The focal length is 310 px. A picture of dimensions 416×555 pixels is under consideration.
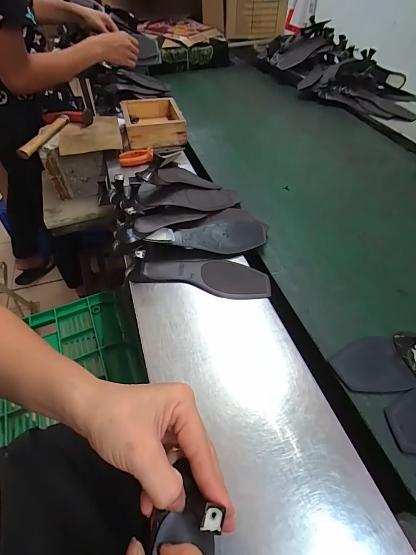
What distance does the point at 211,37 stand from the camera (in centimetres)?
160.5

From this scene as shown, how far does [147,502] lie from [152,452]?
0.051m

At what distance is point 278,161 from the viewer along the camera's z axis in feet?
2.662

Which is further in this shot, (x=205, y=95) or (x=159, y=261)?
(x=205, y=95)

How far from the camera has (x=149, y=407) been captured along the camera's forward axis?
22.7cm

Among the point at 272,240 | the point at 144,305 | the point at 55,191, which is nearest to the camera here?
the point at 144,305

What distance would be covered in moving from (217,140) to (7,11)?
53.9 cm

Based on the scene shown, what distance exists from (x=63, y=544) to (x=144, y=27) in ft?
6.838

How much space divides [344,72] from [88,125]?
878mm

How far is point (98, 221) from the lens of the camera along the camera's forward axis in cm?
84.0

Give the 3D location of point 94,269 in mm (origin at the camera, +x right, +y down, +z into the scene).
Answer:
(-561, -39, 1517)

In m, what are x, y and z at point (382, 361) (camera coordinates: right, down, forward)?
(0.236, 0.113, 0.416)

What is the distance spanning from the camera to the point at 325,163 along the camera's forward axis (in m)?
0.786

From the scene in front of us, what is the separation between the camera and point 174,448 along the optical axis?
0.248 m

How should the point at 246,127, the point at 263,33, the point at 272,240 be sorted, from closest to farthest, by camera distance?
the point at 272,240, the point at 246,127, the point at 263,33

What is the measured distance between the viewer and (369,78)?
3.456ft

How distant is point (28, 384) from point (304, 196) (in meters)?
0.627

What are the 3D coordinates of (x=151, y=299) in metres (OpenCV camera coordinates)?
(-0.088, 0.034, 0.473)

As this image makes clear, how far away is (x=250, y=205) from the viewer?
66.5 cm

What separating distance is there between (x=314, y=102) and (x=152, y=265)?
3.179 feet

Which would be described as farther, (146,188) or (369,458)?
(146,188)

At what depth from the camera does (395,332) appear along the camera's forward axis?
44.8cm
